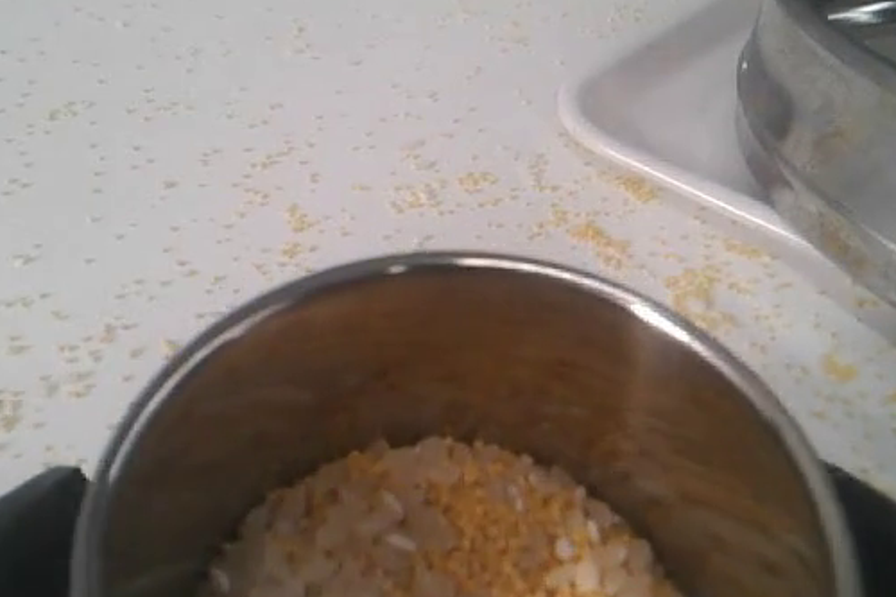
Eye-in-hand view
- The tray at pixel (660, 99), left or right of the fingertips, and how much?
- Right: 7.1 centimeters.
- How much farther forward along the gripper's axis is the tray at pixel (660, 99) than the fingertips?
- About 17.5 centimeters.
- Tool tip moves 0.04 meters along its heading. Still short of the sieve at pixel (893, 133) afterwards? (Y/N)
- Y.
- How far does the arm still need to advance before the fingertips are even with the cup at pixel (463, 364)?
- About 1.6 centimeters.
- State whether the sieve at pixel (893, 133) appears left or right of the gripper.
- Right.
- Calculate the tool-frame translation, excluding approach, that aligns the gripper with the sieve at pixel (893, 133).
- Right: 9.0 centimeters; up: 3.9 centimeters.
